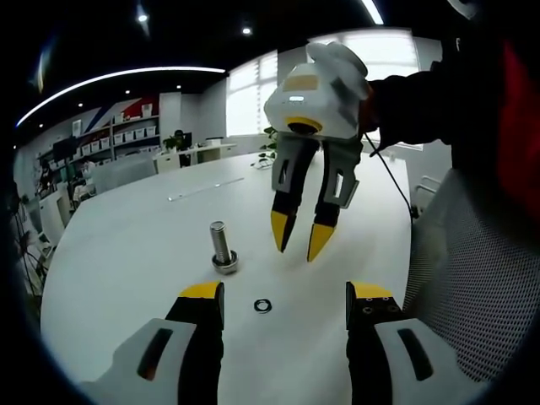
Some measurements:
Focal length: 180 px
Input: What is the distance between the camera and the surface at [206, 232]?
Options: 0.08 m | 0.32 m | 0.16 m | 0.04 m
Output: 0.32 m
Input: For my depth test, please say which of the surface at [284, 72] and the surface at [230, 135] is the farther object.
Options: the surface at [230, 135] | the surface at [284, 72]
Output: the surface at [230, 135]
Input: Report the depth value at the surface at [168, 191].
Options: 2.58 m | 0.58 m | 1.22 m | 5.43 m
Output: 0.58 m
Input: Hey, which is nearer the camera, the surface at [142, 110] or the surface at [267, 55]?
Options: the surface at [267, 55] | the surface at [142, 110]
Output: the surface at [267, 55]
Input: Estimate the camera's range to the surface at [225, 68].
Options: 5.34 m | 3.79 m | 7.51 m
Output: 3.79 m
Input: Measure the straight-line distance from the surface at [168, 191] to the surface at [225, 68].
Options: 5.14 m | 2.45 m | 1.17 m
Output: 5.14 m
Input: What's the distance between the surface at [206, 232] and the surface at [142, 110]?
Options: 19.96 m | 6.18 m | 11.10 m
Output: 6.18 m
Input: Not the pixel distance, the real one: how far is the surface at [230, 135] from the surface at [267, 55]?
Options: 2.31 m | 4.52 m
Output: 2.31 m
